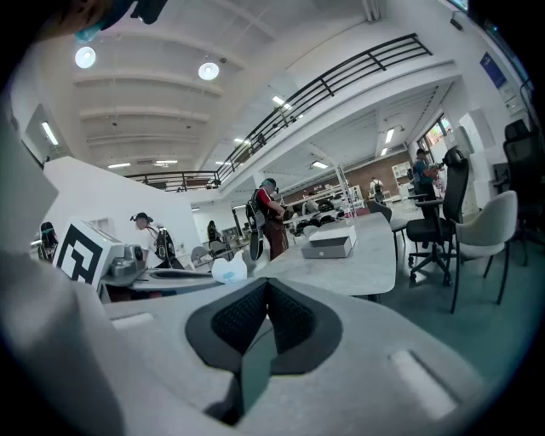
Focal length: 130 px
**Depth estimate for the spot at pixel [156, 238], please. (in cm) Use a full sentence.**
The spot at pixel [156, 238] lies at roughly 133 centimetres from the camera.

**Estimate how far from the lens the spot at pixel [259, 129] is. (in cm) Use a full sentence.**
The depth of the spot at pixel [259, 129] is 378 centimetres.

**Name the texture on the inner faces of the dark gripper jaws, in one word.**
Textured

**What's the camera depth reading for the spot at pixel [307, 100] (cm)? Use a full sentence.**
The camera sees the spot at pixel [307, 100] at a depth of 237 centimetres.

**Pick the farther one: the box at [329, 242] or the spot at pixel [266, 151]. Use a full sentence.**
As for the box at [329, 242] and the spot at pixel [266, 151], the farther away is the spot at pixel [266, 151].

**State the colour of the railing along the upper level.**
The railing is black.

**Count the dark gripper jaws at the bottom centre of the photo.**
There are two gripper jaws.

